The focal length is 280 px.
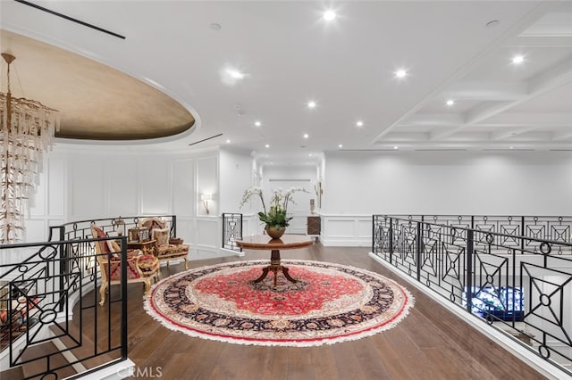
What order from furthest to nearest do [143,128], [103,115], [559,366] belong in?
[143,128] → [103,115] → [559,366]

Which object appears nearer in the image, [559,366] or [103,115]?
[559,366]

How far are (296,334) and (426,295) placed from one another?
2.38 metres

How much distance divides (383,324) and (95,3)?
418 centimetres

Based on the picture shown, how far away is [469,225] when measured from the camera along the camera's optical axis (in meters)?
8.71

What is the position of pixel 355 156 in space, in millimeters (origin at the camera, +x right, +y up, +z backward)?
(2198, 1064, -8758)

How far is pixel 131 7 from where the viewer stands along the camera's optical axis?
225cm

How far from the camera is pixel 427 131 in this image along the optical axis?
7590mm

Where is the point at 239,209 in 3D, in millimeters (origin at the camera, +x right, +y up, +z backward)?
(-1444, -603, -8656)

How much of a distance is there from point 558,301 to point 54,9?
40.7ft

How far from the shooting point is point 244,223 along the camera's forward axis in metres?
8.65

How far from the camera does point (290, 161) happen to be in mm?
11773

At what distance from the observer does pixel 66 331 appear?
2221mm

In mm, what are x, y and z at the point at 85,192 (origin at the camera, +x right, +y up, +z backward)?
(-6168, -69, -8484)

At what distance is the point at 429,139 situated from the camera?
762 centimetres

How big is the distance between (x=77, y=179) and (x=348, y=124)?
8.16 m

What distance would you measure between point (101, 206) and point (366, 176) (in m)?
8.39

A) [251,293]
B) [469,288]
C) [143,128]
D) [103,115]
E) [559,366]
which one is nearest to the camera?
[559,366]

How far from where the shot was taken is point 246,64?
3.21 m

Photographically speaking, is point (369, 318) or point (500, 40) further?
point (369, 318)

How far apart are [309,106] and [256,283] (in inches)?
123

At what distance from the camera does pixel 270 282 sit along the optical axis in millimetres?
4742

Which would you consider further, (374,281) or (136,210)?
(136,210)
